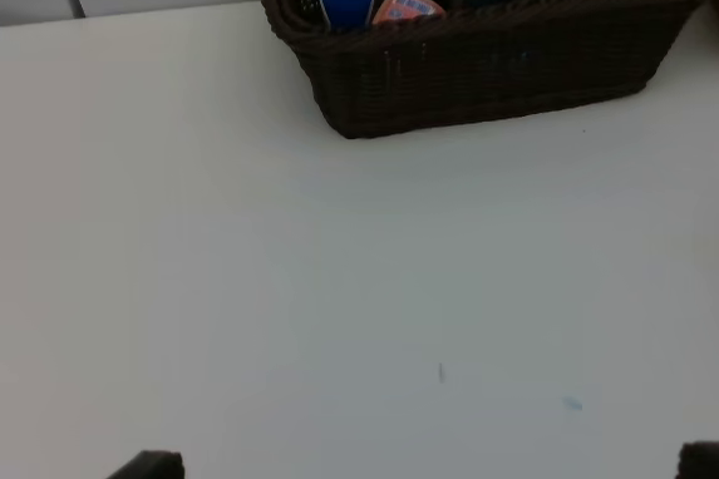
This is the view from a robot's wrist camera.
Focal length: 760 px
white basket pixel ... no white basket in view
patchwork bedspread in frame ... false
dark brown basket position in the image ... (503, 68)
